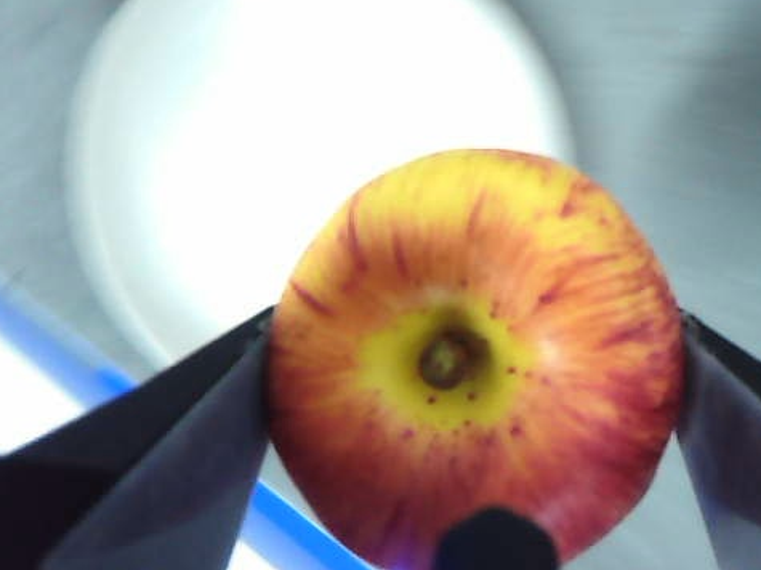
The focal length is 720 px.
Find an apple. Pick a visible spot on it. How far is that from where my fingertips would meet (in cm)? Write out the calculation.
Where the fingertips would meet: pixel (486, 324), depth ≈ 13.4 cm
Apple: pixel (476, 354), depth ≈ 10.8 cm
Forward = object depth − fingertip depth = 10.8 − 13.4 = -2.6 cm
Right of the fingertips ≈ -0.1 cm
Down from the fingertips ≈ -0.1 cm
Distance = √(forward² + right² + down²) = √((-2.6)² + (-0.1)² + (-0.1)²) = 2.6 cm
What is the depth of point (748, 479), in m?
0.10
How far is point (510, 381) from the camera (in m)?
0.11
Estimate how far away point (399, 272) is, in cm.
10.8
